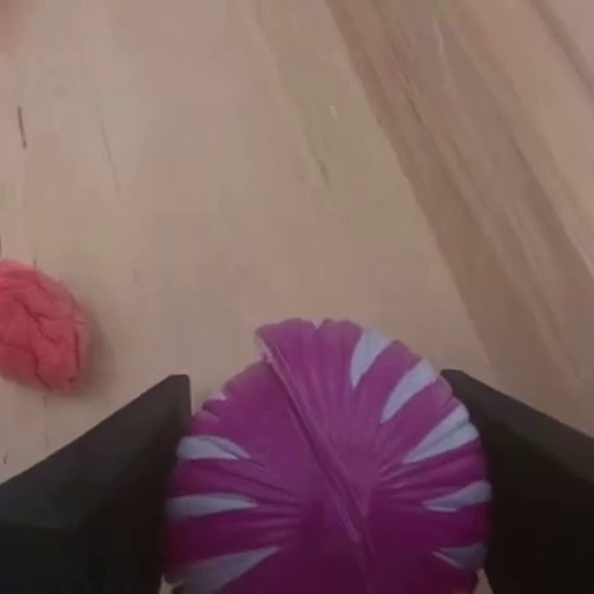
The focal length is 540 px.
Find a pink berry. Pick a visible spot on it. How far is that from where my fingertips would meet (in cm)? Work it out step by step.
Where the fingertips would meet: pixel (318, 391), depth ≈ 10.9 cm
Pink berry: pixel (25, 324), depth ≈ 11.1 cm
Ahead = object depth − fingertip depth = 11.1 − 10.9 = 0.2 cm
Right of the fingertips ≈ -6.0 cm
Down from the fingertips ≈ -1.3 cm
Distance = √(ahead² + right² + down²) = √(0.2² + (-6.0)² + (-1.3)²) = 6.1 cm
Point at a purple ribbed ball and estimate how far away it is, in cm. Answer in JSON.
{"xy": [330, 446], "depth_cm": 7.8}
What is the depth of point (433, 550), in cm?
7.6
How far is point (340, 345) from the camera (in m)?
0.09
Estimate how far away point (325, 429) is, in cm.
7.9
